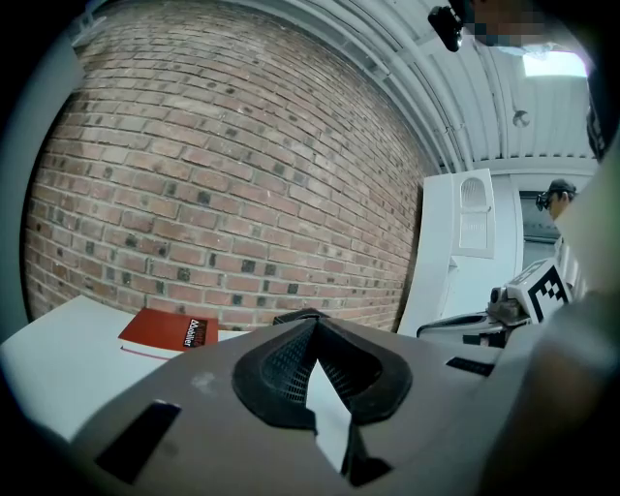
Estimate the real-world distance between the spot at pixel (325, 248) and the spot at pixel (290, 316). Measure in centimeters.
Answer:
Roughly 29.3 centimeters.
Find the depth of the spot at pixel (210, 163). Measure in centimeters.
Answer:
Depth: 35.0 centimeters.
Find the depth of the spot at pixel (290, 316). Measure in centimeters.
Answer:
Looks like 44.4 centimeters.
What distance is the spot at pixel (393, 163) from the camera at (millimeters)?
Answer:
Depth: 846 millimeters.
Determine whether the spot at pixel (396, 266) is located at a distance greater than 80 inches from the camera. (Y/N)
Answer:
N
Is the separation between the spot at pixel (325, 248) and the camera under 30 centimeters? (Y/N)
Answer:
N
